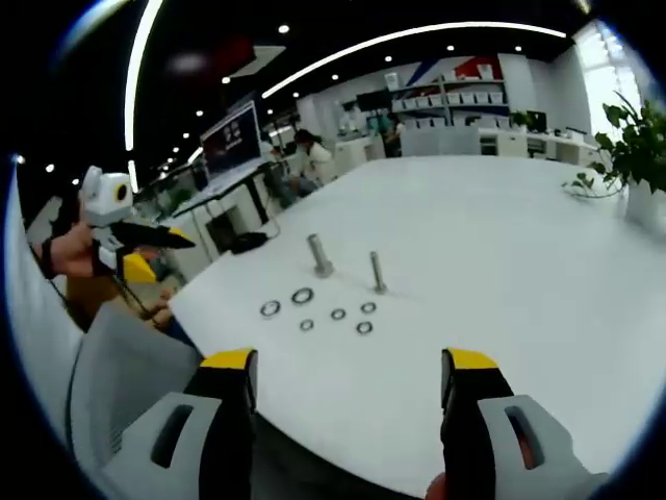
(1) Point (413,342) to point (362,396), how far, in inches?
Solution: Looks like 3.0 in.
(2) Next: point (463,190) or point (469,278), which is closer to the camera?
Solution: Point (469,278) is nearer.
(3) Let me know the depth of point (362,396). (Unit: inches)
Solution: Around 6.8 in.
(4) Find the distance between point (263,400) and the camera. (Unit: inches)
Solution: Around 7.3 in.
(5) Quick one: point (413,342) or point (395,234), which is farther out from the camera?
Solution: Point (395,234), by depth.
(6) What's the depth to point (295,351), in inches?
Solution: Maybe 9.4 in.
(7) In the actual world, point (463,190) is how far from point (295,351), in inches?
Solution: Roughly 21.9 in.
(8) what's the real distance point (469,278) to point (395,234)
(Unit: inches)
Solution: Roughly 7.0 in.
